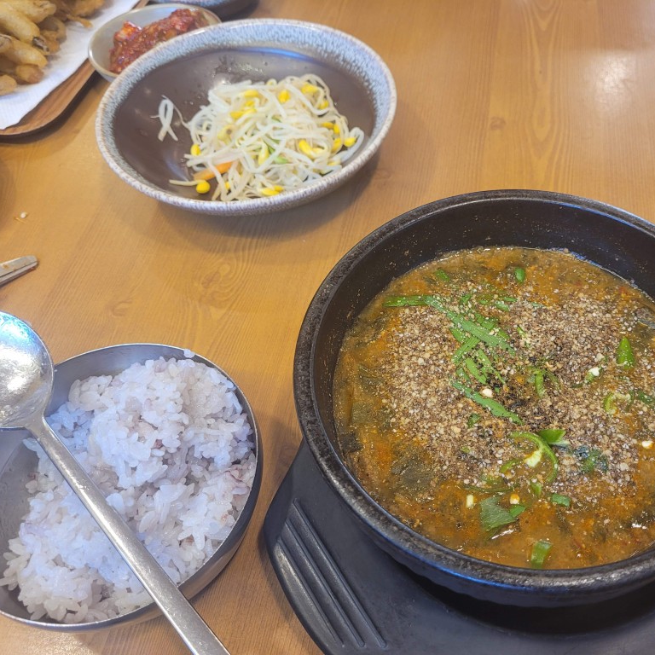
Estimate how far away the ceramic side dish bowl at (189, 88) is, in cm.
37.7
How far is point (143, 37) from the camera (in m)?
0.41
